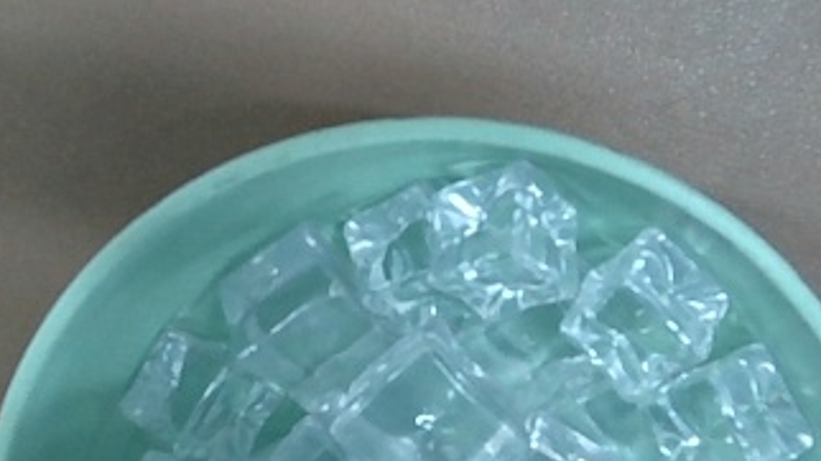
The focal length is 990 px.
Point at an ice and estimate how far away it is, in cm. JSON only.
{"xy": [648, 309], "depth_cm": 15.2}
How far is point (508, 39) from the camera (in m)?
0.179
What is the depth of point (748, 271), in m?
0.137
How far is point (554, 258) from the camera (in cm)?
15.2
